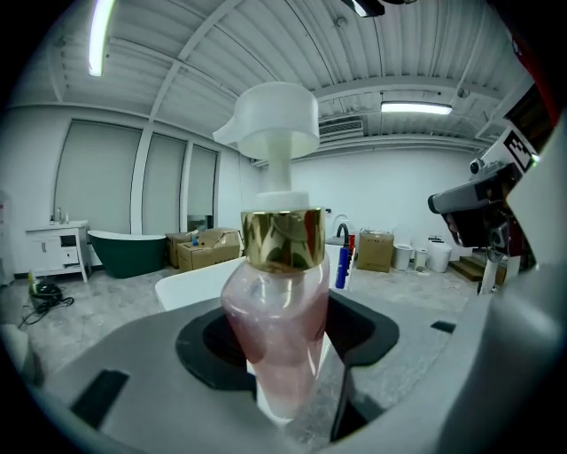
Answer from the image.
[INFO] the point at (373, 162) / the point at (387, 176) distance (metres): 0.47
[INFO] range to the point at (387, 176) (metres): 2.59
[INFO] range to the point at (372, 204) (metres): 2.84
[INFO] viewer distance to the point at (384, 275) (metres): 1.93
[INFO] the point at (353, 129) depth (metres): 2.28
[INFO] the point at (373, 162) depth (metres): 2.74
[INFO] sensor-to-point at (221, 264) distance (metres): 0.82
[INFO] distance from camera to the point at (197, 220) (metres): 3.02
